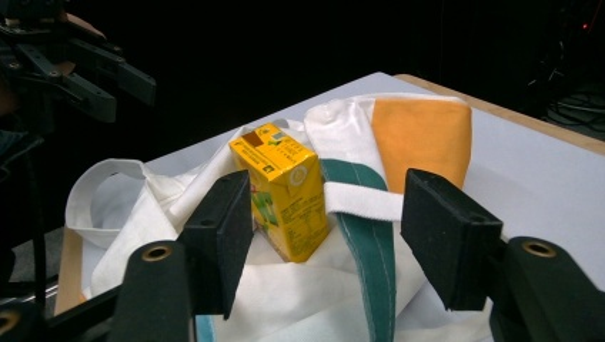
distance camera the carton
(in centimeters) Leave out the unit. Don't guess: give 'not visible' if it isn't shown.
20.8

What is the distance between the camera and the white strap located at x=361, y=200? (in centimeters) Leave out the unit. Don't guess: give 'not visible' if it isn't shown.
18.9

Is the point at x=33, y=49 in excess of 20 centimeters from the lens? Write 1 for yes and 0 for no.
1

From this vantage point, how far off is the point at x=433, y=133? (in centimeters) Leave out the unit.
25.8

